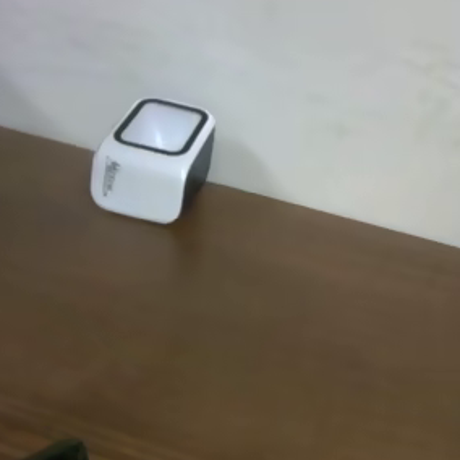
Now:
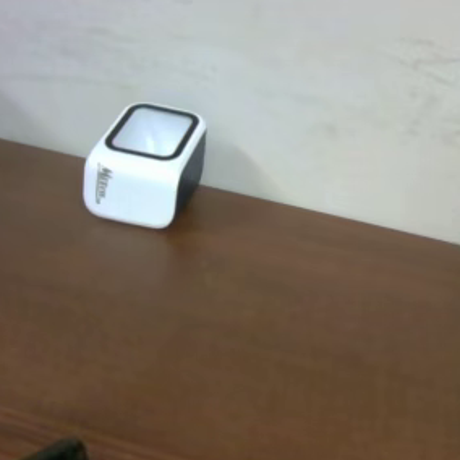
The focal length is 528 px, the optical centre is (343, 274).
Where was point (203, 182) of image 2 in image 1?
[209, 178]
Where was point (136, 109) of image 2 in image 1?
[146, 103]
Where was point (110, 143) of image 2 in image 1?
[119, 136]
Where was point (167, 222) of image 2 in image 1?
[173, 218]
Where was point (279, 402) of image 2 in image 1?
[279, 401]
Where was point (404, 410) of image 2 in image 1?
[403, 413]
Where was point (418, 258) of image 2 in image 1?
[422, 261]
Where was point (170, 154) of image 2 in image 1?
[179, 150]
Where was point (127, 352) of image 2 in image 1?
[129, 346]
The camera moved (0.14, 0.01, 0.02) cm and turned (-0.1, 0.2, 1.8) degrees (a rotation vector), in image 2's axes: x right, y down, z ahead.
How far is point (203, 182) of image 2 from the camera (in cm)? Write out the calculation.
Same point in image 1: (209, 178)
Lens distortion: small
Corrected for the turn = (209, 178) rotated by (0.1, -0.2, -1.8) degrees = (204, 181)
Shift in x = 204 - 203 = 1 px, too small to triangulate
Estimated depth ≈ 63.8 cm
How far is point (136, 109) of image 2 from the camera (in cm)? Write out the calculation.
Same point in image 1: (146, 103)
Lens distortion: small
Corrected for the turn = (146, 103) rotated by (0.1, -0.2, -1.8) degrees = (138, 108)
Shift in x = 138 - 136 = 2 px, too small to triangulate
Estimated depth ≈ 55.3 cm
